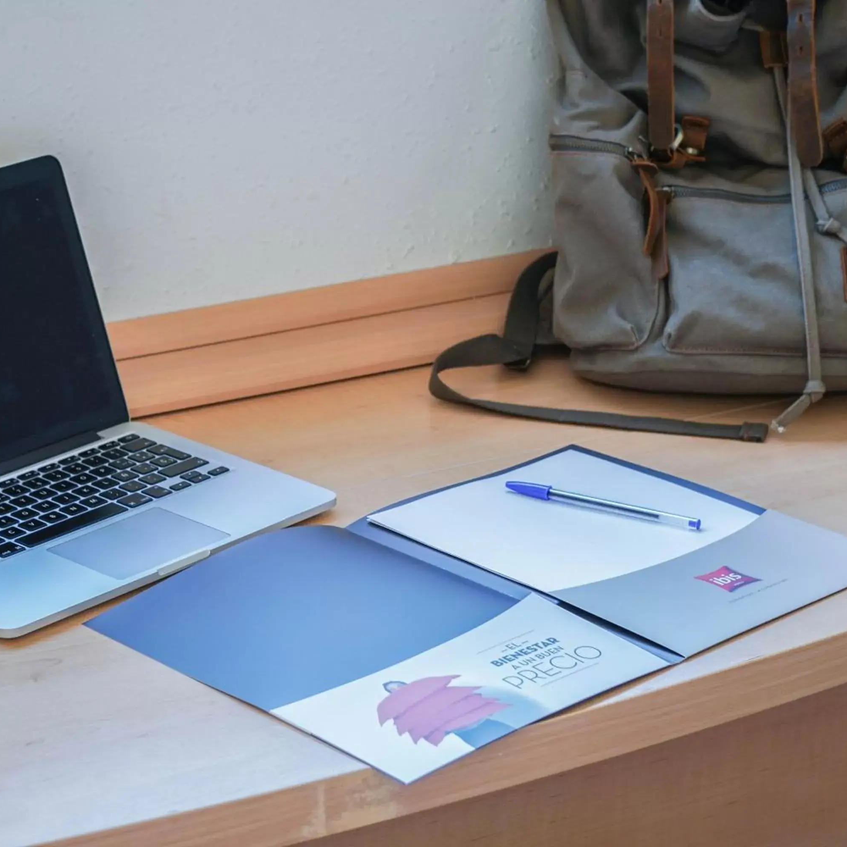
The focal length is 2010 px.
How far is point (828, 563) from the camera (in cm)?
105.5
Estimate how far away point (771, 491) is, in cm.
114.9
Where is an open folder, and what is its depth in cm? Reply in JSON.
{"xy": [477, 606], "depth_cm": 102.6}
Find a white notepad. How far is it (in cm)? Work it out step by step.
Position in the image: (563, 526)
Edge pixels: (372, 522), (754, 518)
Apparent span = sqrt((754 - 372)^2 + (522 - 518)^2) = 382 px
Physical span: about 21.0 cm
Distance from the camera = focal length * physical span / apparent span = 2010 * 21.0 / 382 = 110.5 cm
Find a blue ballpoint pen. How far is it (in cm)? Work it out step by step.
Position in the image: (605, 504)
Edge pixels: (508, 484), (699, 524)
Apparent span = sqrt((699 - 508)^2 + (524 - 484)^2) = 195 px
Physical span: about 10.9 cm
Distance from the camera = focal length * physical span / apparent span = 2010 * 10.9 / 195 = 112.4 cm
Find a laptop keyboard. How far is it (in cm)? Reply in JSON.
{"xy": [31, 508], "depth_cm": 113.4}
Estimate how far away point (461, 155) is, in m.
1.37
